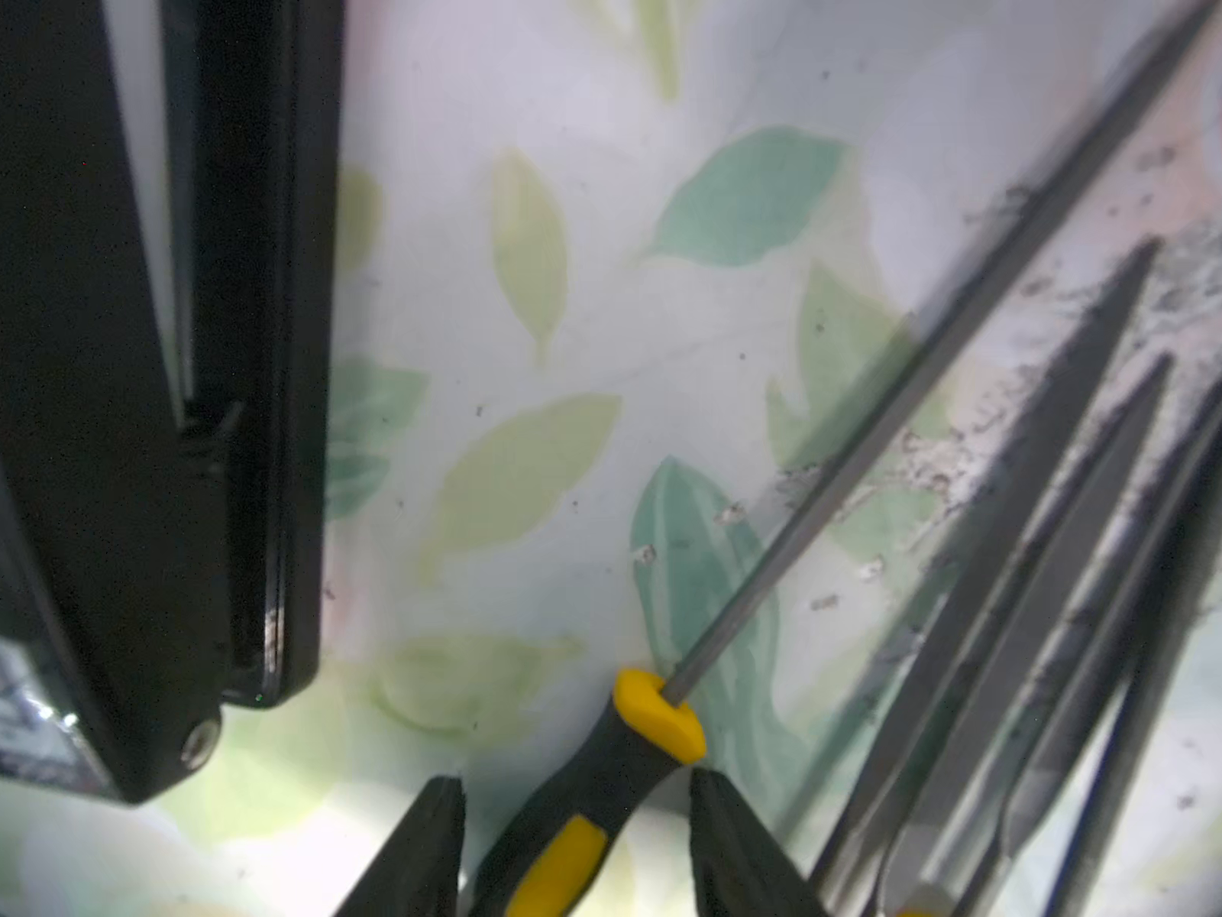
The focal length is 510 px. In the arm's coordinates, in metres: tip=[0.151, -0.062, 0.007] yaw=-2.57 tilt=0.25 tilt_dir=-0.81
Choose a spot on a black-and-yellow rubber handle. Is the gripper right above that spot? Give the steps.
Black-and-yellow rubber handle: pixel (547, 854)
Where the gripper would land: (577, 773)
Gap right in the picture: about -0.005 m
Gap up in the picture: about -0.005 m
Picture right, in the arm's axes = (cos(yaw), sin(yaw)) = (cos(-2.57), sin(-2.57)) = (-0.841, -0.541)
Picture up, in the arm's axes = (-sin(yaw), cos(yaw)) = (0.541, -0.841)
Move = gap right * picture right + gap up * picture up = -0.005 * (-0.841, -0.541) + (-0.005) * (0.541, -0.841) = (0.001, 0.007) m
New position = tip + move = (0.151, -0.062) + (0.001, 0.007) = (0.152, -0.055) m
Distance to move = sqrt(0.001^2 + 0.007^2) = 0.007 m
Lined up (within 0.02 m)? 0.007 < 0.02, so yes
